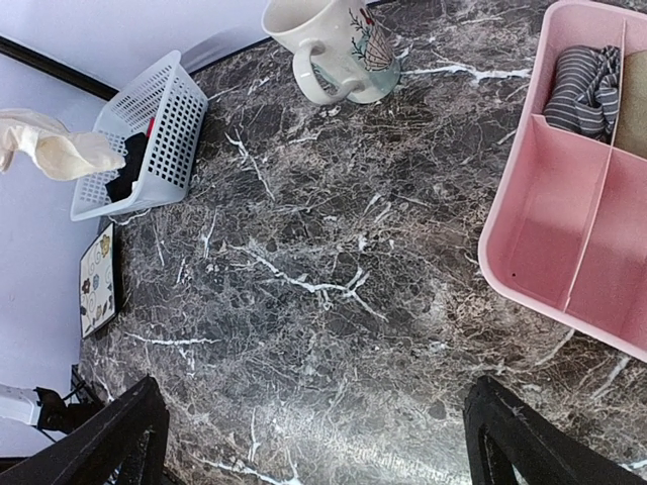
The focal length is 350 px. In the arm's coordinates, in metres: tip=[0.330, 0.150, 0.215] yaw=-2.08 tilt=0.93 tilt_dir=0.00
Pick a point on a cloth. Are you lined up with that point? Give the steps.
Cloth: at (582, 105)
Spot straight below the gripper: (452, 374)
Gap right in the picture ≈ 0.134 m
Gap up in the picture ≈ 0.158 m
Picture right, in the arm's axes = (cos(yaw), sin(yaw)) = (cos(-2.08), sin(-2.08)) = (-0.487, -0.873)
Picture up, in the arm's axes = (-sin(yaw), cos(yaw)) = (0.873, -0.487)
Move = gap right · picture right + gap up · picture up = 0.134 · (-0.487, -0.873) + 0.158 · (0.873, -0.487) = (0.073, -0.194) m
Goal = tip + move = (0.330, 0.150) + (0.073, -0.194) = (0.403, -0.044) m
Length of the move = √(0.073² + (-0.194)²) = 0.207 m
Lined up (within 0.02 m)? 0.207 ≥ 0.02, so no
